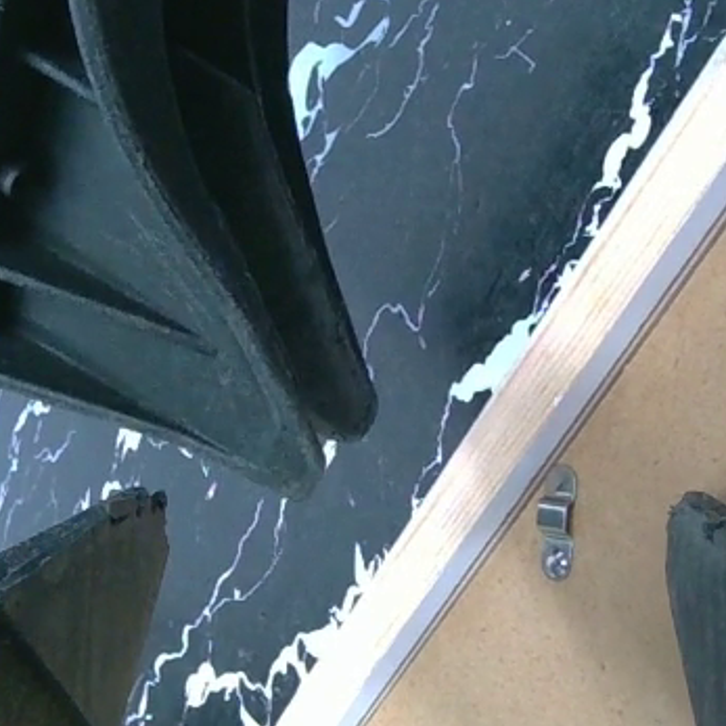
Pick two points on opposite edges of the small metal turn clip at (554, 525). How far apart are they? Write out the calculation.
Physical size ≈ 2.1 cm
Opposite edges: (551, 578), (558, 472)
Size in the image = √((558 − 551)² + (578 − 472)²) = 106 px
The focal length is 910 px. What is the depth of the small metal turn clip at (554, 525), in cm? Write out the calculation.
Distance = focal length × physical size ÷ size in the image = 910 × 2.1 ÷ 106 = 18.0 cm
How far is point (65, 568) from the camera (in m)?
0.109
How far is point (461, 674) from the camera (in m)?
0.197
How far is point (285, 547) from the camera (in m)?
0.269
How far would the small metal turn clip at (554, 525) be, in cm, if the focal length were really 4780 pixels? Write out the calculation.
Distance = focal length × physical size ÷ size in the image = 4780 × 2.1 ÷ 106 = 94.7 cm
